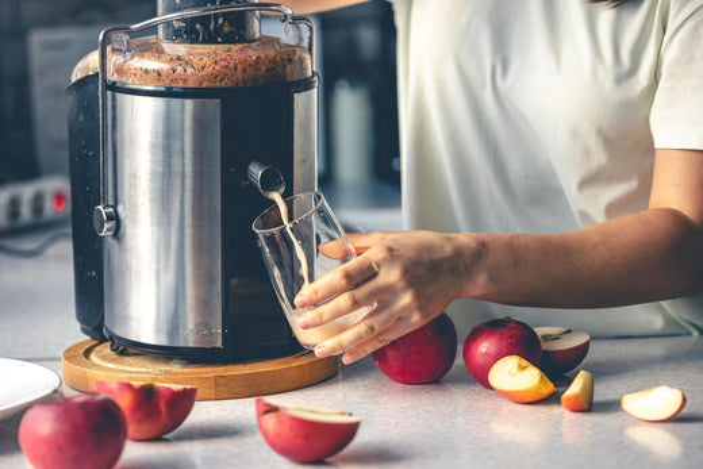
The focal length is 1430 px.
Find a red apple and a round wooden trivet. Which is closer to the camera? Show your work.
Red apple: pixel (304, 429), depth ≈ 111.5 cm
Round wooden trivet: pixel (194, 375), depth ≈ 128.2 cm
Comparison: 111.5 < 128.2
Answer: red apple
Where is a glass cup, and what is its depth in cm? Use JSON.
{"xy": [303, 257], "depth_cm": 121.2}
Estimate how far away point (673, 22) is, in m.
1.42
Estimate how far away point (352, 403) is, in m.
1.28
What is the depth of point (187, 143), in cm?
126.0
